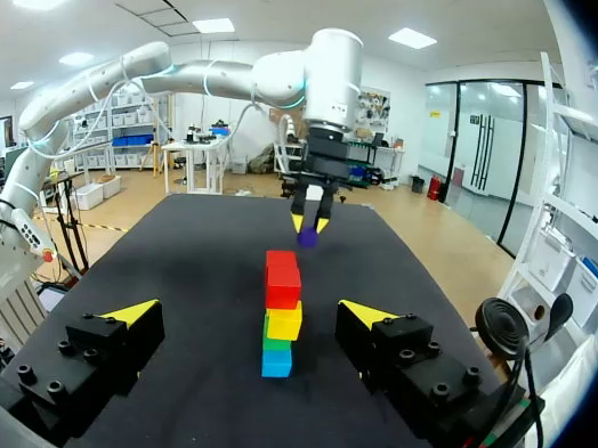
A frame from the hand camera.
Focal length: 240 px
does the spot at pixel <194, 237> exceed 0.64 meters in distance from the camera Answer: no
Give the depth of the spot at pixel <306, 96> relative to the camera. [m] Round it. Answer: 0.4 meters
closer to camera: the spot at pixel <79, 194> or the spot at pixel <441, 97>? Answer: the spot at pixel <79, 194>
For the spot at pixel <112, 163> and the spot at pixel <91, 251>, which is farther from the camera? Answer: the spot at pixel <112, 163>
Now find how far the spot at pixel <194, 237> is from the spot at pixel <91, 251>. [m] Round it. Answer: 1.8 meters
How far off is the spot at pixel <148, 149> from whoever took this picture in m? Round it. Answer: 3.8 meters
